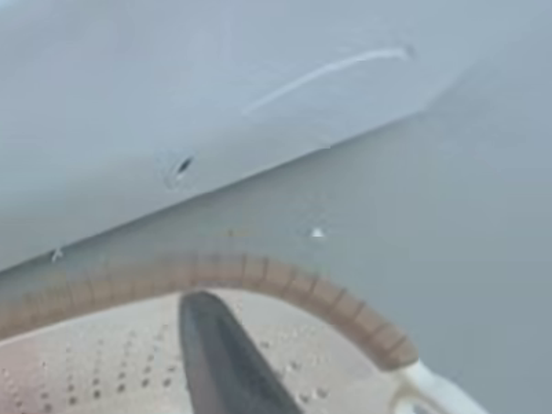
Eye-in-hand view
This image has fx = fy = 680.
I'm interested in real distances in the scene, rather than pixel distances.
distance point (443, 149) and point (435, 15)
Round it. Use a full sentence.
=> The actual distance between point (443, 149) and point (435, 15) is close to 0.19 m.
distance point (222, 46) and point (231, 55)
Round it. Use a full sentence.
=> The actual distance between point (222, 46) and point (231, 55) is close to 0.01 m.
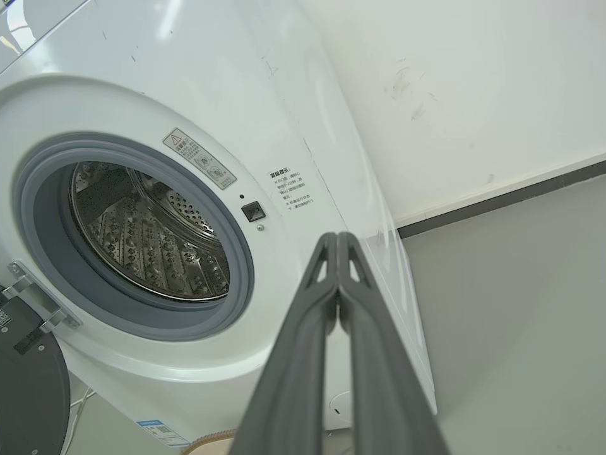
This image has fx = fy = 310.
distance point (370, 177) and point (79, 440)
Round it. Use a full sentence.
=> The actual distance between point (370, 177) and point (79, 440) is close to 1.23 m.
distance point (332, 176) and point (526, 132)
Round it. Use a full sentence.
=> The actual distance between point (332, 176) and point (526, 132) is close to 0.75 m.
